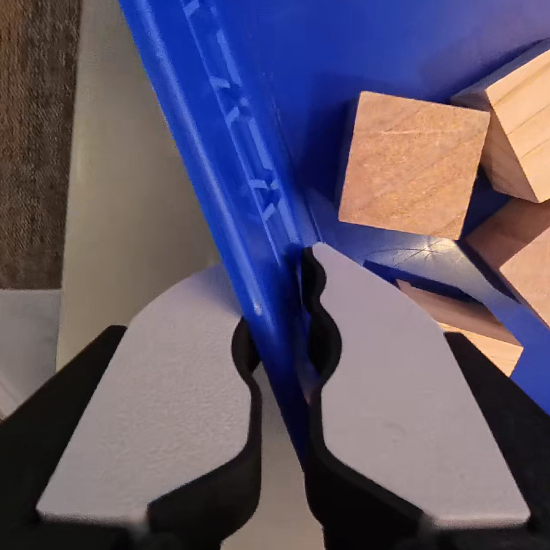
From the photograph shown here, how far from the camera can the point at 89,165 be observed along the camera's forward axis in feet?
0.634

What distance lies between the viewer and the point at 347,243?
190 millimetres

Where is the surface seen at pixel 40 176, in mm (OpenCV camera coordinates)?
(-428, -182, 927)

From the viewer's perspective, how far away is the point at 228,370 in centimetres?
8.6

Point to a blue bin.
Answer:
[212,49]

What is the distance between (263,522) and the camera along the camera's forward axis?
0.770 ft

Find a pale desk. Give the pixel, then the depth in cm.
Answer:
(124, 201), 19.7 cm

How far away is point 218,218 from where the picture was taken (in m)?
0.096

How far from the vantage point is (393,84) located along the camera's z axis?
17.4cm

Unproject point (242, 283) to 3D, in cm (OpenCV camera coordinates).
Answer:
(-0.6, 0.2, 10.0)

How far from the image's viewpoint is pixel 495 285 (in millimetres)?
189

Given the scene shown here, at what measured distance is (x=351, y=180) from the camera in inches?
5.79
